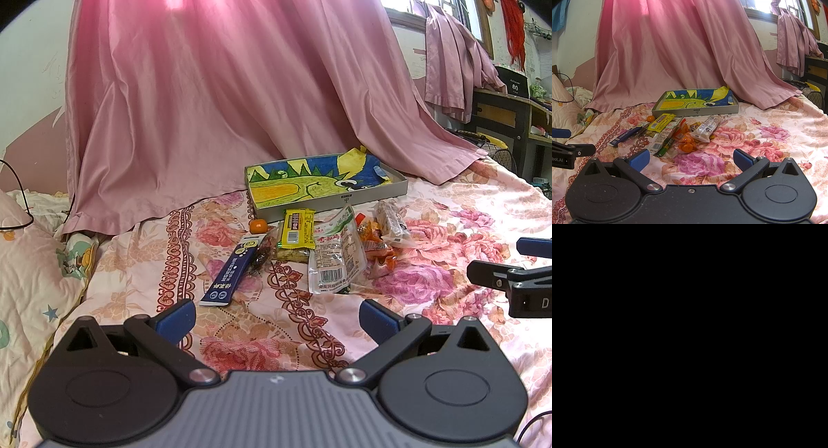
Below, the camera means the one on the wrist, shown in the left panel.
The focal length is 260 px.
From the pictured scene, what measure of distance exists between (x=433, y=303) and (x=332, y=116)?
61.3 centimetres

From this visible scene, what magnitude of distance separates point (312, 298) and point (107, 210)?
21.22 inches

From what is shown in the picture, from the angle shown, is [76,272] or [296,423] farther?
[76,272]

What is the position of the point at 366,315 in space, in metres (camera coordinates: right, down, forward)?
(0.047, 0.040, 0.125)

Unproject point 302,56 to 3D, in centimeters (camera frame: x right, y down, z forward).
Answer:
(7.1, -53.2, 60.3)

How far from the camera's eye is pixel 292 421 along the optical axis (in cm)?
4.4

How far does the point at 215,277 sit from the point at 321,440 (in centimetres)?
34.5

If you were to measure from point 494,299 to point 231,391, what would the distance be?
1.249 feet

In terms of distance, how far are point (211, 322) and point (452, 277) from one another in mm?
345

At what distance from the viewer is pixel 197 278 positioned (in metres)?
0.38

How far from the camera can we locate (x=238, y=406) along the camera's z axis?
48mm

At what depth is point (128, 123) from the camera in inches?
20.70

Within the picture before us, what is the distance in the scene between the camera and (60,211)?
50.3cm

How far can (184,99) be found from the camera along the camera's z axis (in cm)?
61.9

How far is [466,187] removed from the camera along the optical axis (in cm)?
51.0

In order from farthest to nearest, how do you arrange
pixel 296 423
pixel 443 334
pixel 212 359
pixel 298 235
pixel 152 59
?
pixel 152 59, pixel 298 235, pixel 212 359, pixel 443 334, pixel 296 423

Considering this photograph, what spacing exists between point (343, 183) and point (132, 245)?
494 millimetres

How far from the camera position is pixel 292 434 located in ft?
0.13

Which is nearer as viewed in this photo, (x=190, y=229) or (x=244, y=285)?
(x=244, y=285)

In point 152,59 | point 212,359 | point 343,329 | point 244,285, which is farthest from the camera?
point 152,59

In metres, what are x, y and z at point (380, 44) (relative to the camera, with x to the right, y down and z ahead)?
(0.301, -0.574, 0.545)

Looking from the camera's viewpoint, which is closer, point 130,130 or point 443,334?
point 443,334

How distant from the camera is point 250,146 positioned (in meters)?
0.72
